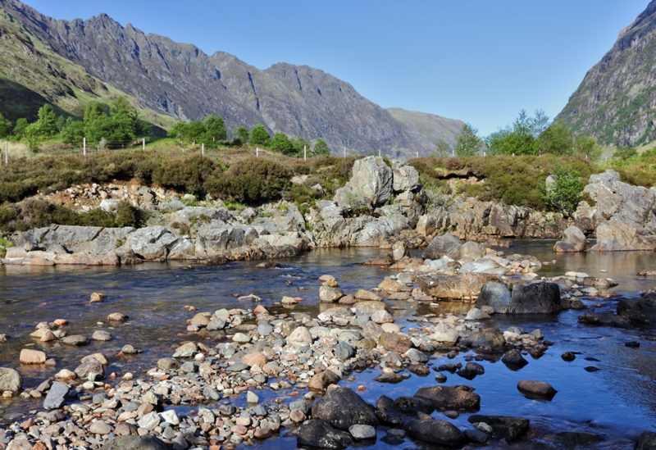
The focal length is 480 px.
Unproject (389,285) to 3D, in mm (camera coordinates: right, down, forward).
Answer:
(2675, 2622, 20688)

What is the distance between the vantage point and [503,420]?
8.34 metres

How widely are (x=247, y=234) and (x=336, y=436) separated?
26.0 metres

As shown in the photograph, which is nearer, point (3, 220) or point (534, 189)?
point (3, 220)

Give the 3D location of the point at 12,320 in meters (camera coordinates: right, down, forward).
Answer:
(-10.03, 3.05, 15.23)

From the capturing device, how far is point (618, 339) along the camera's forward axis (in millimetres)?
13469

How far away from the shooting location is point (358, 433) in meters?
8.10

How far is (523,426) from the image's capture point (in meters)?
8.14

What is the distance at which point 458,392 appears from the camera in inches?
370

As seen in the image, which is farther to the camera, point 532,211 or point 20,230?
point 532,211

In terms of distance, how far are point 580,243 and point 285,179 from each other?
1000 inches

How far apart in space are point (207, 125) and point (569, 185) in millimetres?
46679

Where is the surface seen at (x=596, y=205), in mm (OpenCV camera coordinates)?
(26661, -1954, 47531)

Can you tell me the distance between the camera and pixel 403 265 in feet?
88.8

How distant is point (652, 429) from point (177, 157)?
4377cm

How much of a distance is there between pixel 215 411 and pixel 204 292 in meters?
12.0

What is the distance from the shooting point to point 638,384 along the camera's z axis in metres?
10.2

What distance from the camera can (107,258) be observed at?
1114 inches

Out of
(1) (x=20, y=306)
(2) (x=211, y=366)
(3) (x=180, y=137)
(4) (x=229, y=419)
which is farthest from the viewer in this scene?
(3) (x=180, y=137)

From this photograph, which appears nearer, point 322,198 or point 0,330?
point 0,330

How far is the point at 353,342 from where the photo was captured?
12.9m

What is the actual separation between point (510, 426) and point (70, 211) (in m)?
33.1

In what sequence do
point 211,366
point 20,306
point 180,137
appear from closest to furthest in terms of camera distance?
point 211,366, point 20,306, point 180,137
